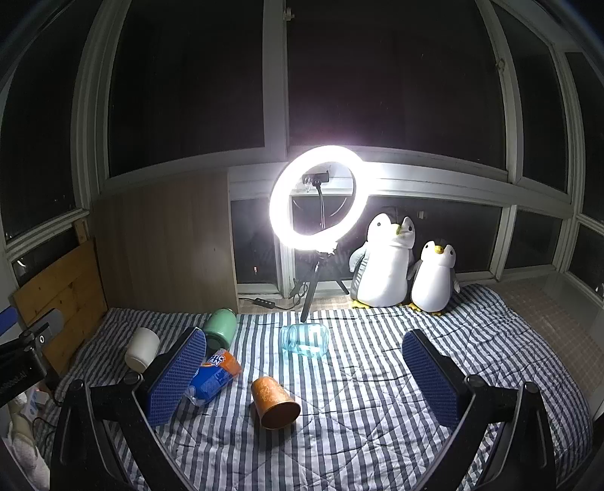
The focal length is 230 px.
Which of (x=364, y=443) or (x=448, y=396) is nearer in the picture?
(x=448, y=396)

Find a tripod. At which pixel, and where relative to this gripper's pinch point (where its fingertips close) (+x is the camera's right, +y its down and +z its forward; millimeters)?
[311, 294], offset (21, 53, 511)

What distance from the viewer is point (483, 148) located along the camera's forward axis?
594 millimetres

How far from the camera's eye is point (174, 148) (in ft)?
1.85

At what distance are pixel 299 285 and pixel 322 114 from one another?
1.757 ft

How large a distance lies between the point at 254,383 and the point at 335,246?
0.42m

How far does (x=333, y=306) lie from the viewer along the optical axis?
0.70m

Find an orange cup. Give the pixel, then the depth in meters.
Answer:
(273, 402), 0.324 meters

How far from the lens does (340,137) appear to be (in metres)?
0.60

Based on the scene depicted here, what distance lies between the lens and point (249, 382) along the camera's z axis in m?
0.43

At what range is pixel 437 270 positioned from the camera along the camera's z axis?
0.57 metres

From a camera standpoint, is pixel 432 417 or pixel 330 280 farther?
pixel 330 280

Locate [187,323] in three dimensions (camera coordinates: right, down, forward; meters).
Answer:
(-0.336, 0.178, 0.599)

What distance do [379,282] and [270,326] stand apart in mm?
330

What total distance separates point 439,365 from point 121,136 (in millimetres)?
940

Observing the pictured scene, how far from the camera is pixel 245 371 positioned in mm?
458

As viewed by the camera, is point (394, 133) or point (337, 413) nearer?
point (337, 413)

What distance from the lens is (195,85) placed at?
49.0 cm

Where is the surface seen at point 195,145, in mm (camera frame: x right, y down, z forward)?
(-313, -339, 567)

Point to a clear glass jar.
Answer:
(305,338)
